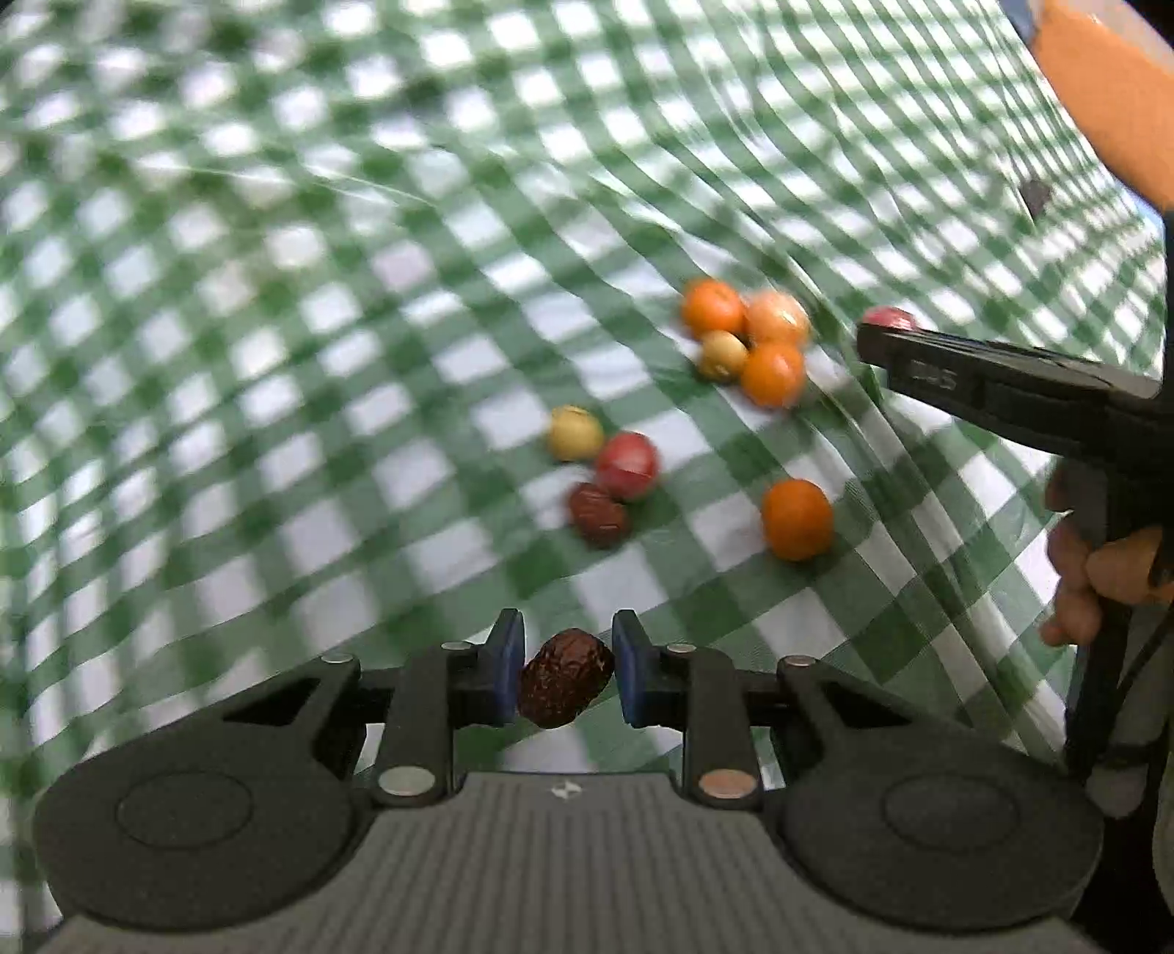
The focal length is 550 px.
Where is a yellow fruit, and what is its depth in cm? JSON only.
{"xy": [574, 434], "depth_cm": 26.6}
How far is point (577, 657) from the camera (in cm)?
13.9
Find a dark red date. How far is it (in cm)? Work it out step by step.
Position in the image: (566, 685)
Opposite edges: (527, 719), (599, 638)
Apparent span = sqrt((599 - 527)**2 + (719 - 638)**2) = 108 px
Real span ~ 2.9 cm
Distance = focal length * real span / apparent span = 550 * 2.9 / 108 = 14.8 cm
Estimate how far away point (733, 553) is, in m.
0.24
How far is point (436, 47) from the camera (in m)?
0.32
